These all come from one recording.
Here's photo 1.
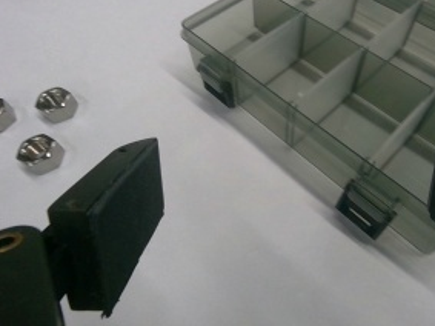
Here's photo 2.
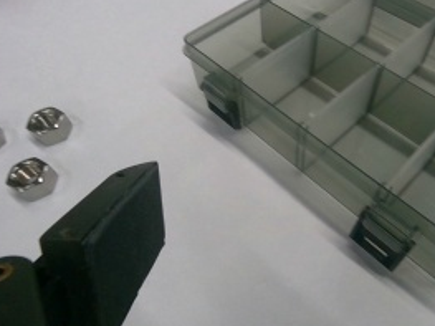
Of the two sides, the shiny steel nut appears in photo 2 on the left.
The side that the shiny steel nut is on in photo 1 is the left.
